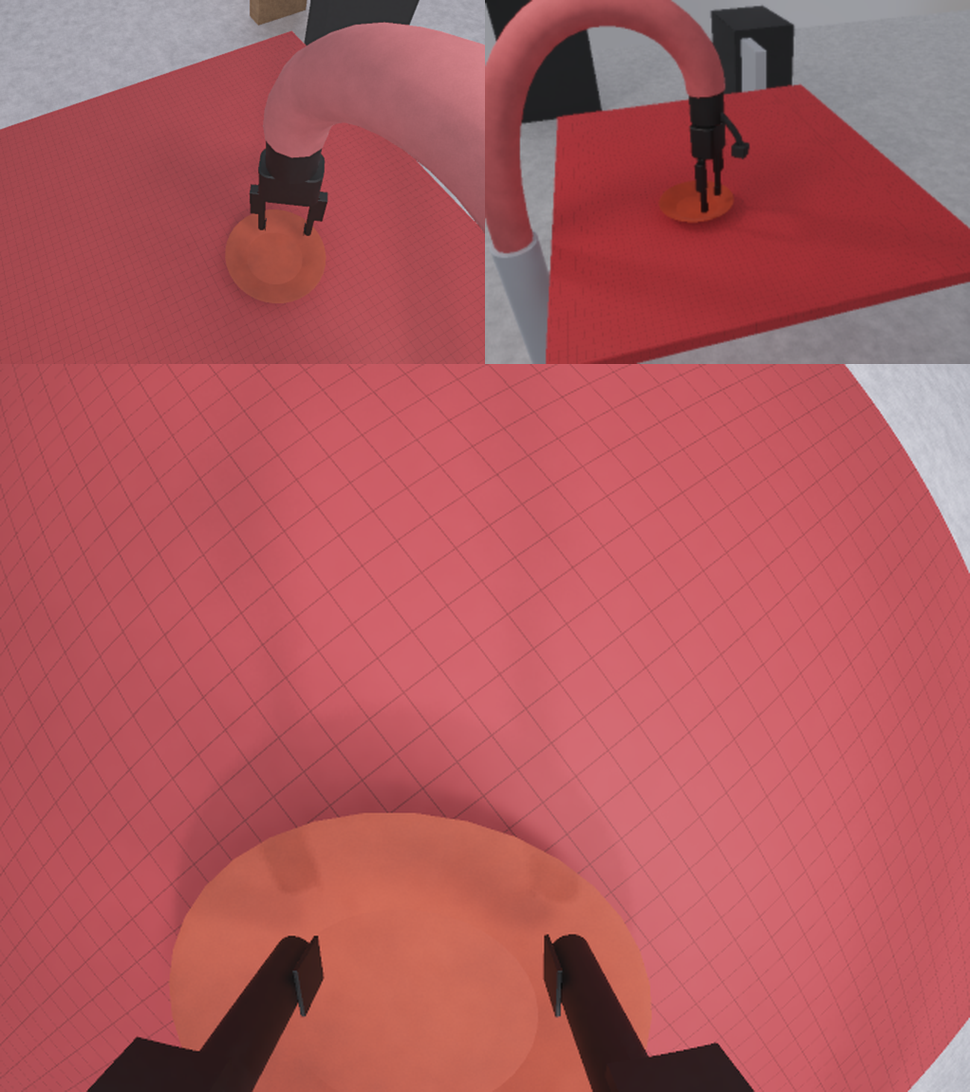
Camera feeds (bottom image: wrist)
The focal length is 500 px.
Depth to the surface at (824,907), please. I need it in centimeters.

approx. 17.1cm

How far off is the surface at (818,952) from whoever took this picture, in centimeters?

approx. 17.2cm

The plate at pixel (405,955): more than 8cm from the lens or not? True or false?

true

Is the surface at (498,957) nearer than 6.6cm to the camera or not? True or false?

false

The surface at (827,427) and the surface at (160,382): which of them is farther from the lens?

the surface at (827,427)

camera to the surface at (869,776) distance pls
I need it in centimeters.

approx. 17.1cm

